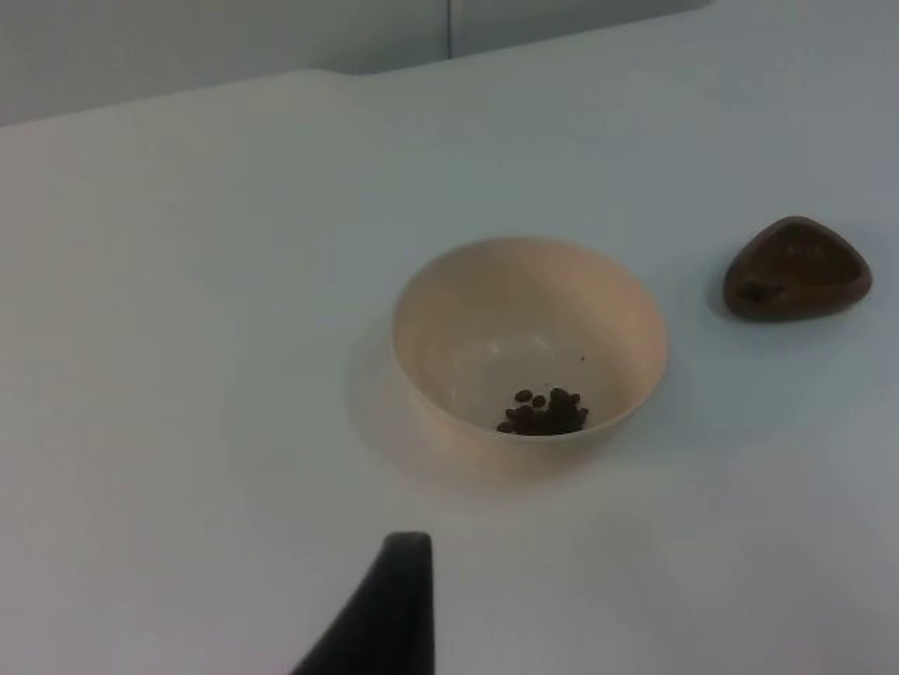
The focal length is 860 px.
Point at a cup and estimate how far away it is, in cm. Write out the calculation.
Pixel: (797, 269)
Endpoints: (724, 278), (863, 258)
Size in pixels = √((863 - 724)² + (278 - 258)²) = 140 px
True size ≈ 9.2 cm
Depth = focal length · true size / size in pixels = 860 · 9.2 / 140 = 56.5 cm
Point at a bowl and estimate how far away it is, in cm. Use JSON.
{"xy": [464, 324], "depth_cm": 50.7}
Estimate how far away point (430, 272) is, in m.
0.477
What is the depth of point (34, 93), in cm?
67.0
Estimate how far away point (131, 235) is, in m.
0.594
